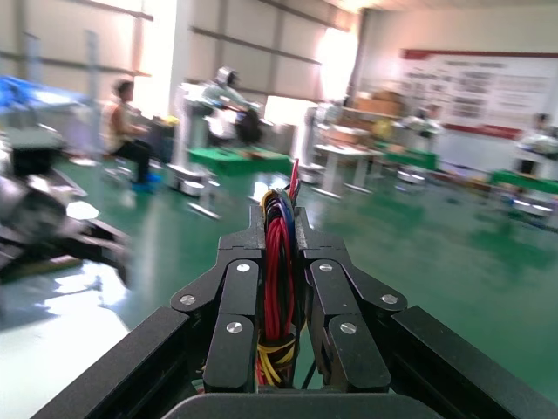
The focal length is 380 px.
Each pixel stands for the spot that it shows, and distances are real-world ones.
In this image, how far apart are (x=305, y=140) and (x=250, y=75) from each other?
5.645ft

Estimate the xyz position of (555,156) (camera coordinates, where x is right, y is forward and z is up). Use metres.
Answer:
(4.281, 6.173, 0.818)

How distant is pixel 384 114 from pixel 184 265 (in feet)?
17.996

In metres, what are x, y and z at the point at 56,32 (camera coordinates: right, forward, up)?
(-2.988, 4.885, 2.370)

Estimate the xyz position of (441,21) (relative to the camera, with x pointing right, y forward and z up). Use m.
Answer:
(2.893, 7.006, 3.364)

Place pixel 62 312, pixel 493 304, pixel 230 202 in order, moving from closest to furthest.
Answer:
pixel 62 312 → pixel 493 304 → pixel 230 202

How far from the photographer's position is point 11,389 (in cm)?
78.3

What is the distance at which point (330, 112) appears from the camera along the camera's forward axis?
6088 mm

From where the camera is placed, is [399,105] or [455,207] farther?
[399,105]

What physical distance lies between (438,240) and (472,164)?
3168mm

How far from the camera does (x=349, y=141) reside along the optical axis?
674.3cm

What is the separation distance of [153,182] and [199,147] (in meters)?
0.866

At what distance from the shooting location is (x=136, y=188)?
4.675m

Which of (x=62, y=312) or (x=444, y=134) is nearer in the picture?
(x=62, y=312)

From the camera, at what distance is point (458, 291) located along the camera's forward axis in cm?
332.8

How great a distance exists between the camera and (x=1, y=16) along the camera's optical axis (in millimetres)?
4494

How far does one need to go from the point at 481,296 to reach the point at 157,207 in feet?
10.705

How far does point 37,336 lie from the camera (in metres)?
0.948

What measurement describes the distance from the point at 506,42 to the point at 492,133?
1469mm

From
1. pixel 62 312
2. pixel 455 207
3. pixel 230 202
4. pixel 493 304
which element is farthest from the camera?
pixel 455 207

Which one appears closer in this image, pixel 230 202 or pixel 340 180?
pixel 230 202

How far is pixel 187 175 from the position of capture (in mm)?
4609

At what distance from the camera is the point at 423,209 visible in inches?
222.33
